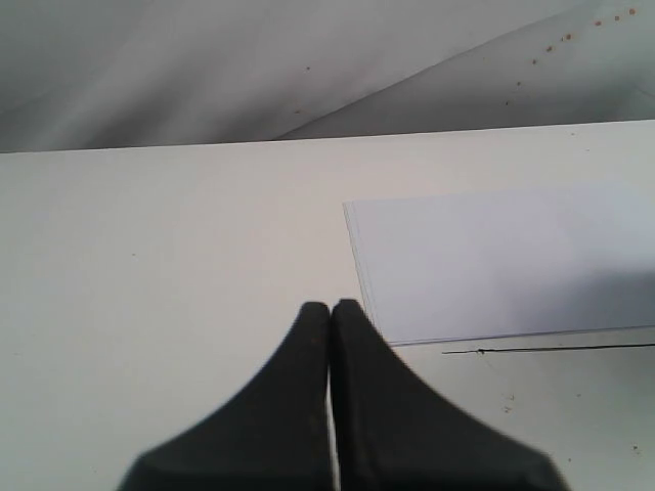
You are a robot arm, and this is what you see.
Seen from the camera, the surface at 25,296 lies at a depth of 0.428 metres.
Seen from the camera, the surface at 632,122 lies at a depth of 0.696 metres.
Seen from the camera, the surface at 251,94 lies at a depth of 0.766 metres.
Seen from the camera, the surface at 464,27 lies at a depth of 0.737 metres.
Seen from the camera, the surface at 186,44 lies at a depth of 0.708 metres.
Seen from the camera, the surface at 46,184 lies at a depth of 0.594 metres.
